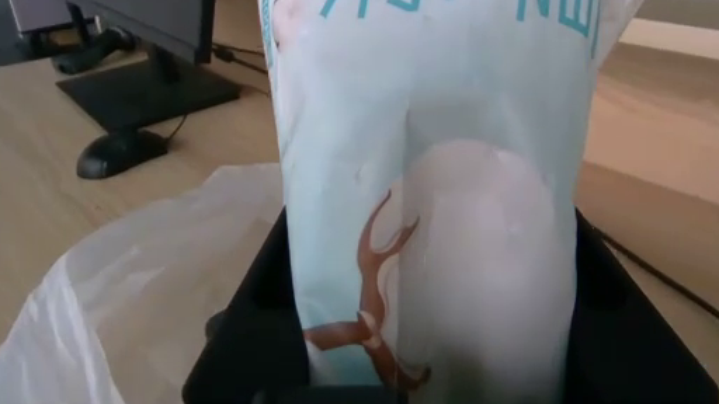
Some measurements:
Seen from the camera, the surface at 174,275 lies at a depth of 10.8 in.
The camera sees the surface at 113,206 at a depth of 15.7 in.
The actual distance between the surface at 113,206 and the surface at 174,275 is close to 6.4 in.
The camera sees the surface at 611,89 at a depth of 15.6 in.
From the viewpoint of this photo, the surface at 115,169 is 17.3 in away.
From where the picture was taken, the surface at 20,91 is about 24.4 in away.
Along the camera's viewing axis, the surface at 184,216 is 11.6 in out.
